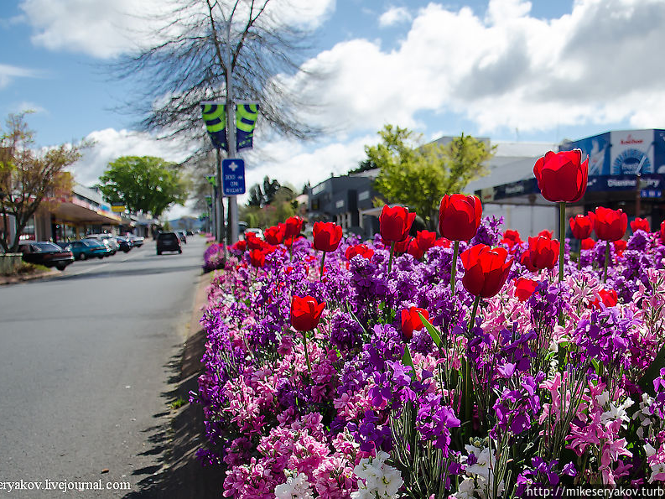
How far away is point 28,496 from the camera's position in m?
3.10

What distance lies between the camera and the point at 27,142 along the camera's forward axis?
23.5 m

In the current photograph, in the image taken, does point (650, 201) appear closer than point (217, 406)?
No

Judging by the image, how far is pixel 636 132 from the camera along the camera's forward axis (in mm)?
26998

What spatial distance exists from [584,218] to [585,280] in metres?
0.97

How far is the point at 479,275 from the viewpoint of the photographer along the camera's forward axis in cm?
172

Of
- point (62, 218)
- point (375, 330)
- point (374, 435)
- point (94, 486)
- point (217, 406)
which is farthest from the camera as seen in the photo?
point (62, 218)

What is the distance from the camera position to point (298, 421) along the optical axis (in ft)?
6.66

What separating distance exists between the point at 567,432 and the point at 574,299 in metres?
0.83

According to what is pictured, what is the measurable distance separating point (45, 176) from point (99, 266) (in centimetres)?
512

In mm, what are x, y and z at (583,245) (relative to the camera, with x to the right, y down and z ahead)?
(2063, -34, 4304)

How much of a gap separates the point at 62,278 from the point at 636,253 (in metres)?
20.3

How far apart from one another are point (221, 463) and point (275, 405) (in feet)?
2.50

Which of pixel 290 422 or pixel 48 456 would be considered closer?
pixel 290 422

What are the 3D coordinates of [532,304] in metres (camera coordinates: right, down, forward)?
(0.71, 0.20, 1.87)

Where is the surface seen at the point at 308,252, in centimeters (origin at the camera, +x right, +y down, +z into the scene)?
(-27, 3, 579)

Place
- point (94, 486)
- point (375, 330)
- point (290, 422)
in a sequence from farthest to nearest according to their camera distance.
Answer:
1. point (94, 486)
2. point (290, 422)
3. point (375, 330)

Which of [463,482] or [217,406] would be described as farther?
[217,406]

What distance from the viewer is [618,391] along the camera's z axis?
159 centimetres

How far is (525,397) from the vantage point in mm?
1473

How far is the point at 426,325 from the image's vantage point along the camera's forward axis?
1.82m

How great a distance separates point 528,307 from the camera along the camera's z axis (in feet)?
6.46

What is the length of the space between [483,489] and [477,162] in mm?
25825
